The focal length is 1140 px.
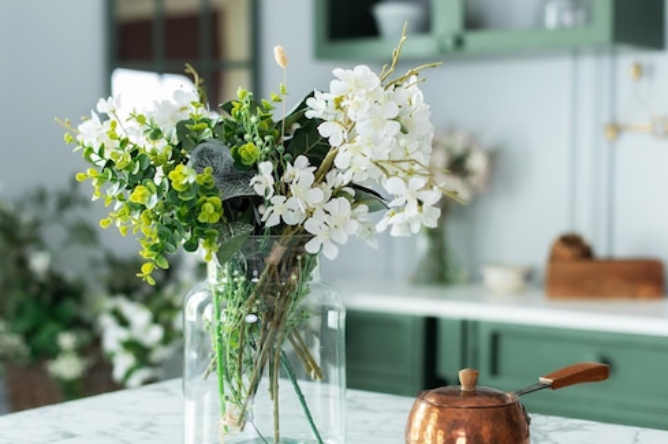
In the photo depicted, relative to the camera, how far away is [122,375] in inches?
135

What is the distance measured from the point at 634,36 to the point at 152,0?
172 centimetres

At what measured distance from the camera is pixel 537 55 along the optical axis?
148 inches

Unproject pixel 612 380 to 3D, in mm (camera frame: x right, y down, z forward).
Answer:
(744, 423, 3050)

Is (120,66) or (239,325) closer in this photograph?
(239,325)

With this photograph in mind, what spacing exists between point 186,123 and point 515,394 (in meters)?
0.59

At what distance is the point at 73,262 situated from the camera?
406 cm

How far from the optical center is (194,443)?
1.59m

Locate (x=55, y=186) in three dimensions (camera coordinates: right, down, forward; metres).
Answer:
(-1.00, -0.13, 4.07)

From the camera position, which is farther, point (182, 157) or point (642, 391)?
point (642, 391)

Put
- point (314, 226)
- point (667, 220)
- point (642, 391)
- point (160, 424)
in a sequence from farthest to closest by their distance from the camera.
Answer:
point (667, 220)
point (642, 391)
point (160, 424)
point (314, 226)

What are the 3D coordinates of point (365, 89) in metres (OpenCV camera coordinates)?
(0.04, -0.17, 1.48)

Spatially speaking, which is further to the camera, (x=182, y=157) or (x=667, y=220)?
(x=667, y=220)

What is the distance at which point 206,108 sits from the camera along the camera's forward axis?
161cm

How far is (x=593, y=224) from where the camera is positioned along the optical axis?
3.69 m

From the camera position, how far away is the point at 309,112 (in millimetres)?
1513

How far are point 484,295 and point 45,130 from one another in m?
1.68

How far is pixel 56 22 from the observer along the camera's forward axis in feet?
13.3

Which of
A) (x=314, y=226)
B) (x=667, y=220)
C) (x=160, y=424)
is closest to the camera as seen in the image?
(x=314, y=226)

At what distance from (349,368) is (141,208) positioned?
7.09 feet

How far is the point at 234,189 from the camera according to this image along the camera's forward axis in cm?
151

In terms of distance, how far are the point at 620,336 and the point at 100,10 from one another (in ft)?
7.28

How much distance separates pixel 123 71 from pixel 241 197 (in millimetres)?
2681
